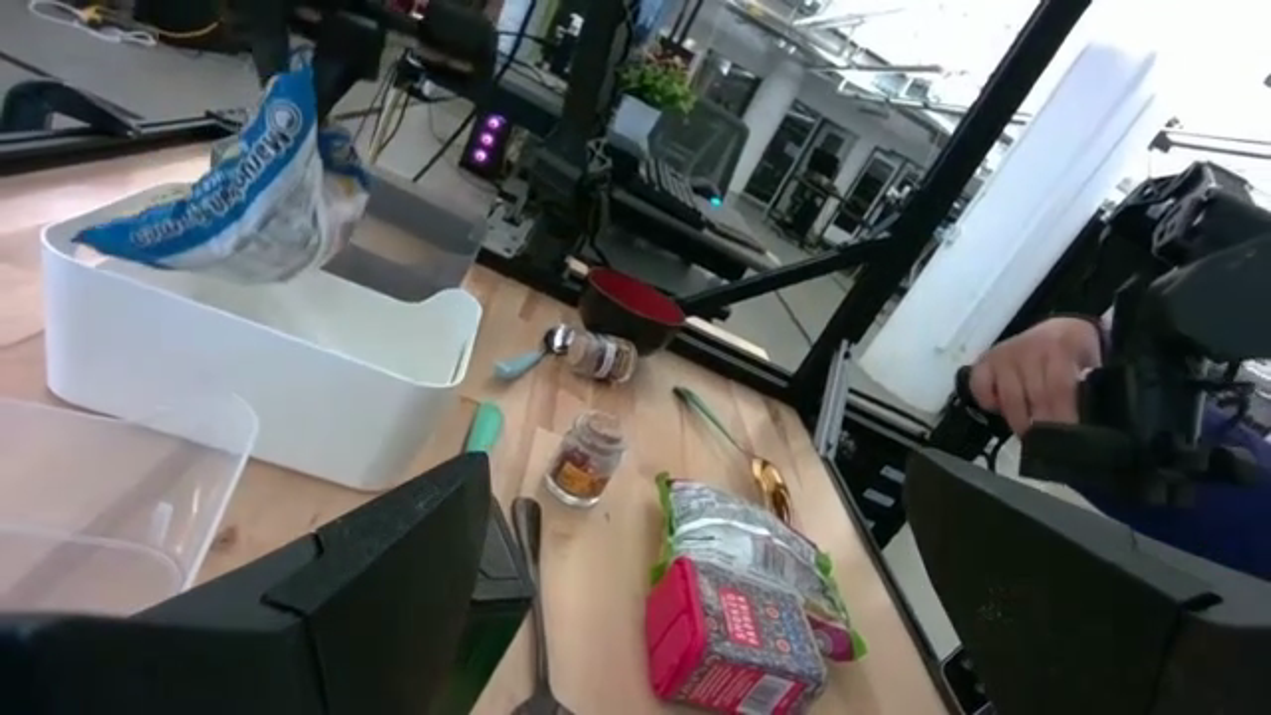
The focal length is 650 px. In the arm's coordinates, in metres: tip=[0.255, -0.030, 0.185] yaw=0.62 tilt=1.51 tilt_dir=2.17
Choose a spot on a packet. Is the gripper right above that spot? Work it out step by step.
Packet: at (231, 189)
Going straight down, the gripper lands: below the picture
Gap right in the picture ~ -0.187 m
Gap up in the picture ~ 0.207 m
Picture right, in the arm's axes = (cos(yaw), sin(yaw)) = (cos(0.62), sin(0.62)) = (0.814, 0.581)
Picture up, in the arm's axes = (-sin(yaw), cos(yaw)) = (-0.581, 0.814)
Move = gap right * picture right + gap up * picture up = -0.187 * (0.814, 0.581) + 0.207 * (-0.581, 0.814) = (-0.272, 0.060) m
Target = tip + move = (0.255, -0.030) + (-0.272, 0.060) = (-0.017, 0.030) m
Length of the move = sqrt((-0.272)**2 + 0.060**2) = 0.279 m
Lined up (within 0.02 m)? 0.279 >= 0.02, so no
